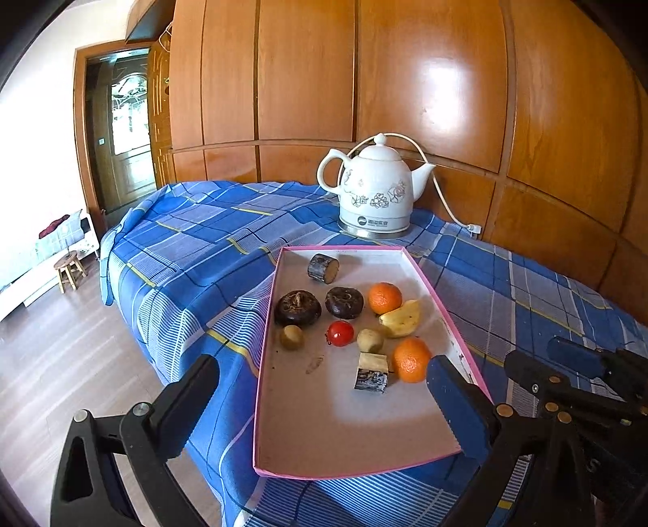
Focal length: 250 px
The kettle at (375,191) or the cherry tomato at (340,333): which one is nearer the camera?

the cherry tomato

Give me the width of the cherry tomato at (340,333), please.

approx. 2.8 centimetres

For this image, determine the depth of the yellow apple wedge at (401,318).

approx. 24.1 centimetres

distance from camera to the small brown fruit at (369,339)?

approx. 22.3 centimetres

